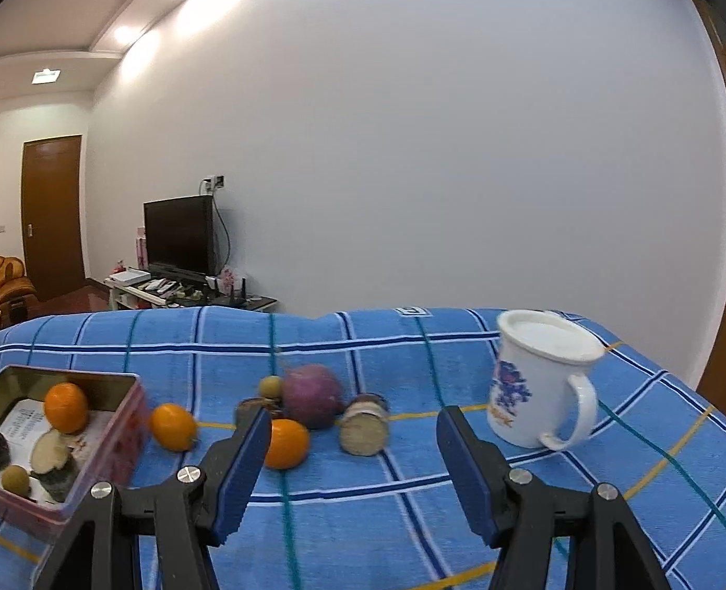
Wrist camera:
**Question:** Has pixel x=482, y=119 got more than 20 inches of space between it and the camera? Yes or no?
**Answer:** Yes

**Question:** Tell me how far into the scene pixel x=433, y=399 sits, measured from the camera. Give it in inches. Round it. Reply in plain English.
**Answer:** Close to 11 inches.

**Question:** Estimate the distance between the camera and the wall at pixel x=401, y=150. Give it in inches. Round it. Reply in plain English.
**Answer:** I'd say 46 inches.

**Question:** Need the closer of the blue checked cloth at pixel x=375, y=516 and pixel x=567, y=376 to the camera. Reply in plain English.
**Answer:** Closer: the blue checked cloth at pixel x=375, y=516

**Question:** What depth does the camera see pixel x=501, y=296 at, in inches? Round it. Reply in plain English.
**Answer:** Looks like 44 inches.

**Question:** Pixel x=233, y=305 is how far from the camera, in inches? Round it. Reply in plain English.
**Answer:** Roughly 55 inches from the viewpoint.

